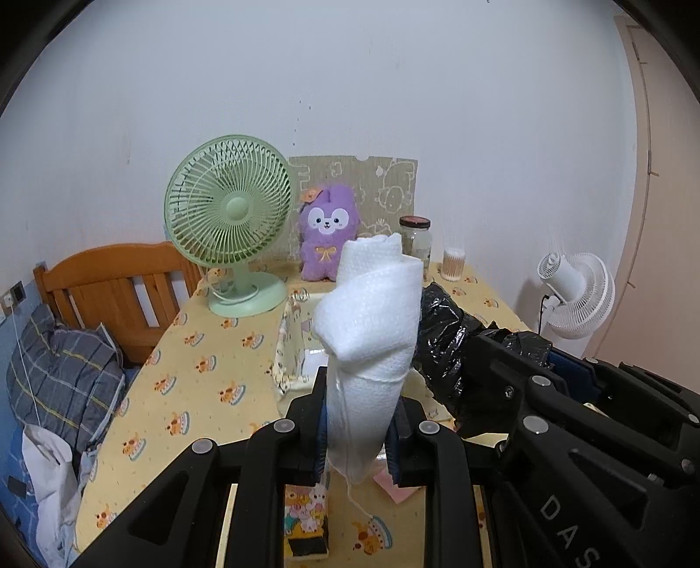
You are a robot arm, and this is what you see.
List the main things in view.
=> Two fans, purple plush toy, rolled white cloth, lidded jar, basket, black plastic bag, wooden headboard, pillow
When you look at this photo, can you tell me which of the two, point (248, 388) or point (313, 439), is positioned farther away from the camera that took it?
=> point (248, 388)
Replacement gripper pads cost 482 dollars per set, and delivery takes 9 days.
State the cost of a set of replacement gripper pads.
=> A set of replacement gripper pads costs 482 dollars.
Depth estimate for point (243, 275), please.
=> 50.7cm
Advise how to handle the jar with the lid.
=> Grip its sides gently and keep it upright
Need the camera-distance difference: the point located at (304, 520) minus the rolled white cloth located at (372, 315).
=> 10.6cm
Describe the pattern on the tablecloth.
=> Small cartoon animals on yellow
